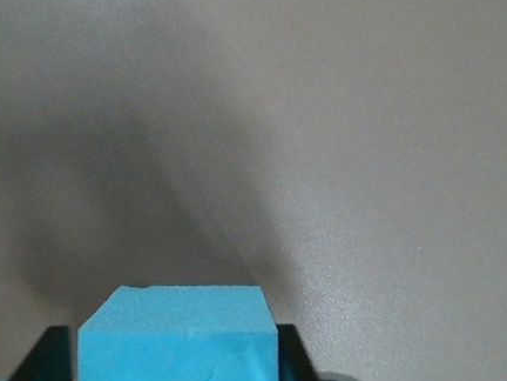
Lining my fingers up with the light blue block @ (177, 369) takes a sideways move of 0.4 cm right.
